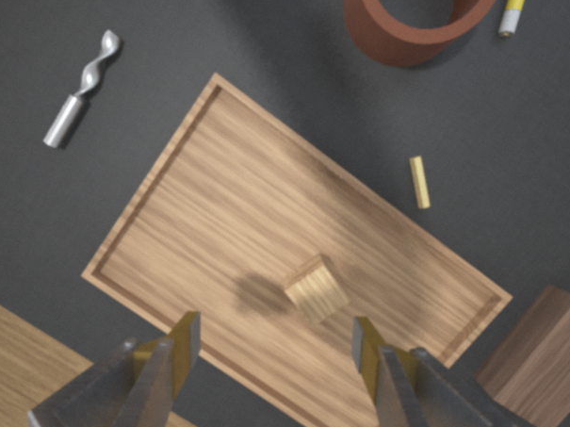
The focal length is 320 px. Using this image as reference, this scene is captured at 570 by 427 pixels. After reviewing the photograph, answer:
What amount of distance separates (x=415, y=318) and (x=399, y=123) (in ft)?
0.55

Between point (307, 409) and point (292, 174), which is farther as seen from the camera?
point (307, 409)

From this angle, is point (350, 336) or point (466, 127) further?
point (350, 336)

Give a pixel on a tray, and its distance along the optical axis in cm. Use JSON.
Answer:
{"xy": [259, 229], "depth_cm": 26.9}

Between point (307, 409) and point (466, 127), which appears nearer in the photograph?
point (466, 127)

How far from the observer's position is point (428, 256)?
27.2 cm

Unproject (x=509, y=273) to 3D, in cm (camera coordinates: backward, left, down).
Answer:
(-27.6, -19.4, 5.3)

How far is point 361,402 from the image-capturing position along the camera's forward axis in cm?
29.2

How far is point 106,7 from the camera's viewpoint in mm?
247

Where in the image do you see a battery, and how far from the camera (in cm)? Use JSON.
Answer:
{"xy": [512, 12], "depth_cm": 23.7}

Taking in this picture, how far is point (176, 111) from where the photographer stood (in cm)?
25.9

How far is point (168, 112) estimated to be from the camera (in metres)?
0.26

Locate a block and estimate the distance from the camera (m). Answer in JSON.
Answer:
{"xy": [540, 361], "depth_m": 0.256}

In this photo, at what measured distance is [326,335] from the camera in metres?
0.28

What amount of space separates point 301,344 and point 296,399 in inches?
2.16

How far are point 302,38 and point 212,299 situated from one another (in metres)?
0.23

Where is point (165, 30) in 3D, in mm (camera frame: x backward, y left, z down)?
(-250, 95, -144)

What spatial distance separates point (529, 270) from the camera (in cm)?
27.6

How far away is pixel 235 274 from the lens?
27.5 centimetres

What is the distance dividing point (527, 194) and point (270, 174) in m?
0.21
